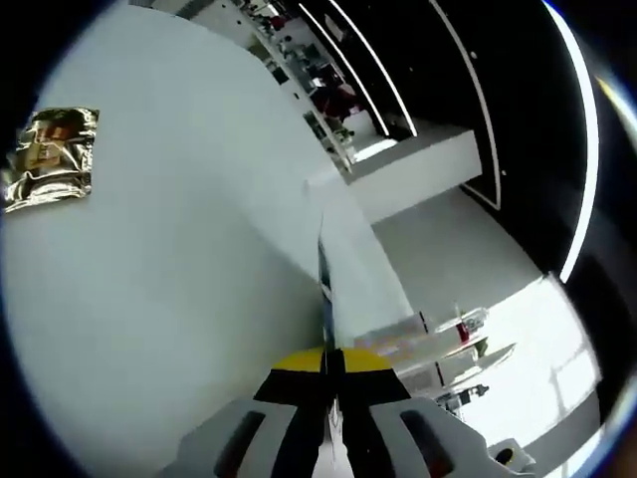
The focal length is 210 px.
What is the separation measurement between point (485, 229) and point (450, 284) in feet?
3.51

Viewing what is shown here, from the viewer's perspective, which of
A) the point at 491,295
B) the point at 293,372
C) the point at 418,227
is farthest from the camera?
the point at 418,227

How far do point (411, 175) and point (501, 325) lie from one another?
2186mm

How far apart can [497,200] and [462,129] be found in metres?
1.15

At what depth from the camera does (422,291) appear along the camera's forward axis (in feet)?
7.97

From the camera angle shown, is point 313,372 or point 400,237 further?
point 400,237

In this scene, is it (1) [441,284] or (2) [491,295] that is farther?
(1) [441,284]

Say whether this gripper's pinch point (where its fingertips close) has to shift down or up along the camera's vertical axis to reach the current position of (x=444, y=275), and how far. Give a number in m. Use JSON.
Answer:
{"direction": "down", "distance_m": 0.273}

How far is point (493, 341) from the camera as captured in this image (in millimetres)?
1548

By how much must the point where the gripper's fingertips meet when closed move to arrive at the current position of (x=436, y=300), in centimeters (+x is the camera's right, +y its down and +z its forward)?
(130.1, 55.2, 212.6)

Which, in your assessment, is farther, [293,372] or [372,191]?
[372,191]

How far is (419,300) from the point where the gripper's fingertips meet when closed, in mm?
2577

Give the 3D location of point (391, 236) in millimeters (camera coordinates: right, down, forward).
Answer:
(1015, -216, 3275)

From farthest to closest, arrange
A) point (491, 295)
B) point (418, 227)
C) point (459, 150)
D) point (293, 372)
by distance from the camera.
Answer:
point (418, 227) → point (459, 150) → point (491, 295) → point (293, 372)

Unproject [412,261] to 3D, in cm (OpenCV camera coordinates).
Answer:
(117.8, 15.9, 278.8)

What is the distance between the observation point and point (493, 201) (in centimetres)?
243.1

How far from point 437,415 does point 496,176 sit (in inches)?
127.58

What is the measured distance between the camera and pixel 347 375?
0.08 meters

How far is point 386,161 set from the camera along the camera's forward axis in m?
2.54

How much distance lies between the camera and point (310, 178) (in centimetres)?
37.0

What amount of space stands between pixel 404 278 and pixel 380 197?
113.8 centimetres

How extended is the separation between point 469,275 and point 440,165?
152.1 cm

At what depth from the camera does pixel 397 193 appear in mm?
2733

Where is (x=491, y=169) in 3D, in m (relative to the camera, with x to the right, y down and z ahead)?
(2.317, -1.140, 2.175)

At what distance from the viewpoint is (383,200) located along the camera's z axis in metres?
2.79

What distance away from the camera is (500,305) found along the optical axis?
5.696 feet

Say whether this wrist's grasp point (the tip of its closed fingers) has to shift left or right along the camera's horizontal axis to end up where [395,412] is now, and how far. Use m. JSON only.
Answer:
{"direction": "right", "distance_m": 0.024}
